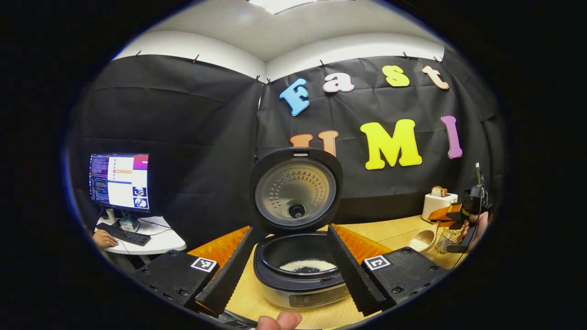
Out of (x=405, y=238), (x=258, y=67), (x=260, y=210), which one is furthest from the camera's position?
(x=258, y=67)

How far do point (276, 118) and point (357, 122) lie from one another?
569mm

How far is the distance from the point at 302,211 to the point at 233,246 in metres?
0.260

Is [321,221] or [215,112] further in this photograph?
[215,112]

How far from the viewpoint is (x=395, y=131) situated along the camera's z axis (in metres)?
0.599

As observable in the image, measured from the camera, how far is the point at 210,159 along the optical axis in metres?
0.811

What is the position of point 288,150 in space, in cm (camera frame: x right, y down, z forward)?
(-0.6, -3.7, 28.1)

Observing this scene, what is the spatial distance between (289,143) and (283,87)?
1.791 ft

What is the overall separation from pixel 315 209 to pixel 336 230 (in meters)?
0.237

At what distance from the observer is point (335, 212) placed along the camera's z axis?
36.1cm

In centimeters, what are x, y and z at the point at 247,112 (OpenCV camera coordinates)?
(-33.6, -47.3, 100.5)

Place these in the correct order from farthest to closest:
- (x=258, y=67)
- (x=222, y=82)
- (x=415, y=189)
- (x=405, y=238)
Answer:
1. (x=258, y=67)
2. (x=222, y=82)
3. (x=415, y=189)
4. (x=405, y=238)

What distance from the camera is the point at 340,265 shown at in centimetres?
8.6

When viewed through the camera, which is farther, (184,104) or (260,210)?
(184,104)

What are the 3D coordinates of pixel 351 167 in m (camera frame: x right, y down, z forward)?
(0.321, 0.003, 0.738)

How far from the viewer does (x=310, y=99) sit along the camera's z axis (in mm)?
897

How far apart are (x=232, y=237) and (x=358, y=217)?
30.51 inches

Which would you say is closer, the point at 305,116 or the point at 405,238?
the point at 405,238

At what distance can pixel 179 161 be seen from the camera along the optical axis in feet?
2.191

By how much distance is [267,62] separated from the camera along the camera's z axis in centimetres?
151.5

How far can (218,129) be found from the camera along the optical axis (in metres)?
0.842

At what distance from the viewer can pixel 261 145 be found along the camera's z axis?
1.009 m

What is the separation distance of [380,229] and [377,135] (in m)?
0.544
